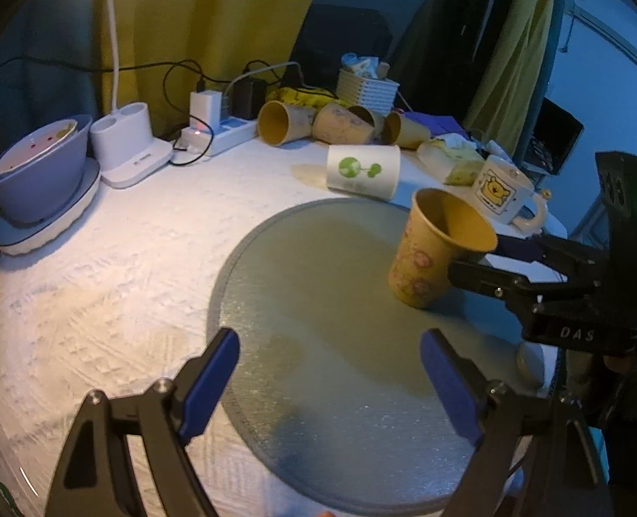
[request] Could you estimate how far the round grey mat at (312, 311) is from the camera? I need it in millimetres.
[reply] about 195 mm
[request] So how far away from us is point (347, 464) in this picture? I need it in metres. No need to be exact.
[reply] about 0.12 m
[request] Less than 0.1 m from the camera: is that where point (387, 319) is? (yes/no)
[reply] no
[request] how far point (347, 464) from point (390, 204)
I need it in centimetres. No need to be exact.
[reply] about 28 cm
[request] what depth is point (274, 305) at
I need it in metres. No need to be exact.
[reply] about 0.19 m
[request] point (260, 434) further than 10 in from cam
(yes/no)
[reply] no
